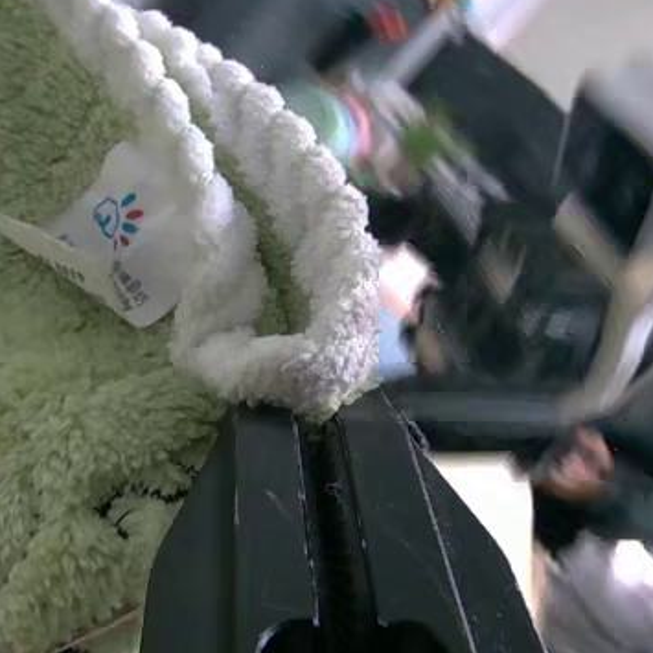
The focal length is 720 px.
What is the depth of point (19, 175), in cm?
12.3
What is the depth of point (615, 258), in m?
0.191
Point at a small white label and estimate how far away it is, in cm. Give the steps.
Position in the image: (118, 241)
Endpoints: (70, 281), (151, 163)
Size in the image = √((151 − 70)² + (281 − 163)²) = 143 px
Actual size ≈ 2.3 cm
Depth = focal length × actual size / size in the image = 720 × 2.3 / 143 = 11.6 cm
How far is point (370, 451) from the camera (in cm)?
7.4
